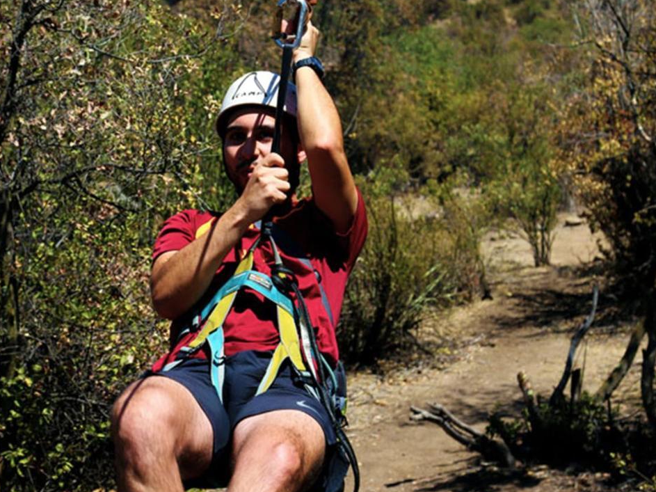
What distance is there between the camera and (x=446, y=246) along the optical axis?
14.4m

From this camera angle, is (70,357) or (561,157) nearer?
(70,357)

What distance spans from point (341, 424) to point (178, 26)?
3.70 meters

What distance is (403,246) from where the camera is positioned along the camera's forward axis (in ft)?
40.7

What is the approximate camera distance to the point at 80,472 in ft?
17.2

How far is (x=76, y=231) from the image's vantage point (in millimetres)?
5261

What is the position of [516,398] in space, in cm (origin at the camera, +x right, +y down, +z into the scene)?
(181, 147, 1070)

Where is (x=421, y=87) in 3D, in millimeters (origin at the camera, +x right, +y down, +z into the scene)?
(2320, -3951, 27720)

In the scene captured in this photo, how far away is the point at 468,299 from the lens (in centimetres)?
1485

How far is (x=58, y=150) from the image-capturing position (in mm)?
5040

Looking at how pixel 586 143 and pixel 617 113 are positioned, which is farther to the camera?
pixel 586 143

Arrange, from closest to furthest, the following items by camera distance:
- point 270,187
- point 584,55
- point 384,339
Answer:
1. point 270,187
2. point 384,339
3. point 584,55

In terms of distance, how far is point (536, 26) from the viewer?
161ft

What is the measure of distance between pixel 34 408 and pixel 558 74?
1854 centimetres

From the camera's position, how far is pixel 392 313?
12431 mm

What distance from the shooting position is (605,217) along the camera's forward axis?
41.6 feet

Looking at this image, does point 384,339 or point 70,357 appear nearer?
point 70,357

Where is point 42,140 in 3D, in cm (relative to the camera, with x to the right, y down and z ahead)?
(-129, -48, 498)

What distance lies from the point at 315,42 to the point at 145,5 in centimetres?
236

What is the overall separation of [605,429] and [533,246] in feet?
28.7

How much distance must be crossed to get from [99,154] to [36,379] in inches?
43.1

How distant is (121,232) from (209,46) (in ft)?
4.67

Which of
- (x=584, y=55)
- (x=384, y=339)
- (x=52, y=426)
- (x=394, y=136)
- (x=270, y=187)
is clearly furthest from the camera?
(x=394, y=136)
